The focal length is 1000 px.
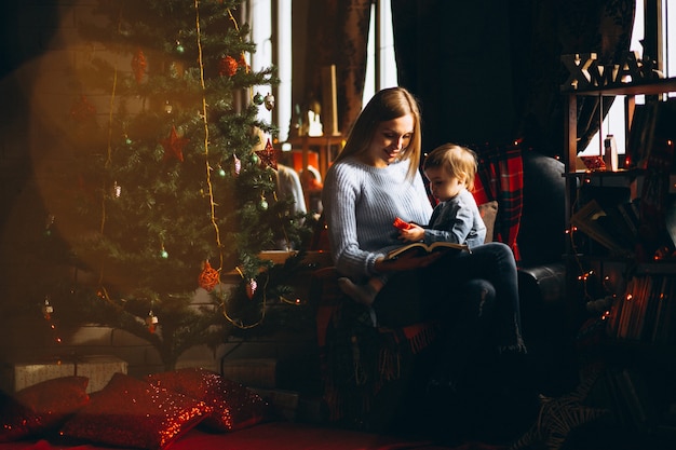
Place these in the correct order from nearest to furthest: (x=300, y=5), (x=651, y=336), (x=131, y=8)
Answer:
(x=651, y=336)
(x=131, y=8)
(x=300, y=5)

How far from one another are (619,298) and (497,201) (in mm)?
1022

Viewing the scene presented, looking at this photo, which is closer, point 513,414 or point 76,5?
point 513,414

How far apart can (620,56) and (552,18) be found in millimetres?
999

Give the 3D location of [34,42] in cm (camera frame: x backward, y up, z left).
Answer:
(-439, 80, 133)

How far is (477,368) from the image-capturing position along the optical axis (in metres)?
3.39

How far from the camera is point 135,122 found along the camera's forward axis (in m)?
3.95

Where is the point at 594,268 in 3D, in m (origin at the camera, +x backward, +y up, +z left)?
(-4.31, -0.19, -1.10)

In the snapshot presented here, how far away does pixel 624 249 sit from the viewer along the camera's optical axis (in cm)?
353

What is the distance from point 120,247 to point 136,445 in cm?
88

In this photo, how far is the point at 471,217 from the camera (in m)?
3.56

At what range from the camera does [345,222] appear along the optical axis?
11.8 feet

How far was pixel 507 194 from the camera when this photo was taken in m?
4.33

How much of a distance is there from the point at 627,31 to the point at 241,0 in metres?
1.65

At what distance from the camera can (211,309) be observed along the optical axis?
4.21 meters

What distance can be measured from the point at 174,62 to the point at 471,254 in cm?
146

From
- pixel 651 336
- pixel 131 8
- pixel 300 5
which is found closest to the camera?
pixel 651 336

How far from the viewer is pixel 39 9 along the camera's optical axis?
4.40 metres

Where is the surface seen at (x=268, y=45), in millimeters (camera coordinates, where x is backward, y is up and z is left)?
(-10383, 1856, 721)

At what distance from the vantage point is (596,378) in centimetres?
332

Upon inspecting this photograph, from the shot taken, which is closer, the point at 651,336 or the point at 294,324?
the point at 651,336

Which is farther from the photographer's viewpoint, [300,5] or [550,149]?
[300,5]

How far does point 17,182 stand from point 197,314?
39.5 inches
